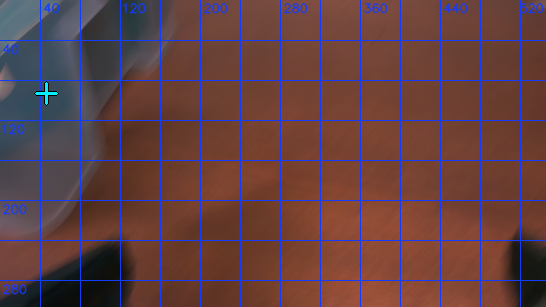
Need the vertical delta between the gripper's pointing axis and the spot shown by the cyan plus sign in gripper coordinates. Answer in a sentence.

The end-effector-frame vertical offset from the gripper line to the spot shown by the cyan plus sign comes out to 0.4 cm up.

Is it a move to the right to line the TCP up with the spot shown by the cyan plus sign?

no

